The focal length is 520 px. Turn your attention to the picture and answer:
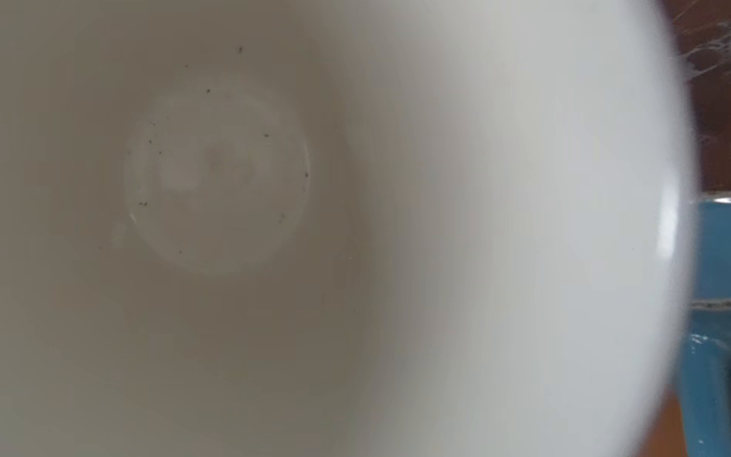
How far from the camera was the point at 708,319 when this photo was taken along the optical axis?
0.25m

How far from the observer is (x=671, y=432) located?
0.33 m

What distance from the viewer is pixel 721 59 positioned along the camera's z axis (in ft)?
1.42

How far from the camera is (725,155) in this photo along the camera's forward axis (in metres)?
0.40
